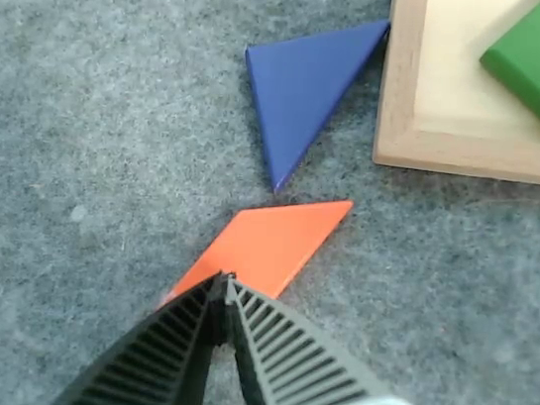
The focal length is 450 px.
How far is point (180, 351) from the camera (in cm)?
9.8
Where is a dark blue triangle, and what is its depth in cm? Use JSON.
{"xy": [305, 82], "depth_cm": 13.9}
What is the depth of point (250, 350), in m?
0.095
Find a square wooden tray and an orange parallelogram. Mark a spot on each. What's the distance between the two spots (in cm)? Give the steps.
Square wooden tray: pixel (399, 102), depth ≈ 13.5 cm
Orange parallelogram: pixel (275, 247), depth ≈ 13.1 cm
Offset across the image ≈ 5.7 cm
Depth offset = 13.5 − 13.1 = 0.4 cm
Straight-line distance = √(offset across the image² + depth offset²) = √(5.7² + 0.4²) = 5.7 cm
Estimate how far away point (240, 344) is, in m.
0.105
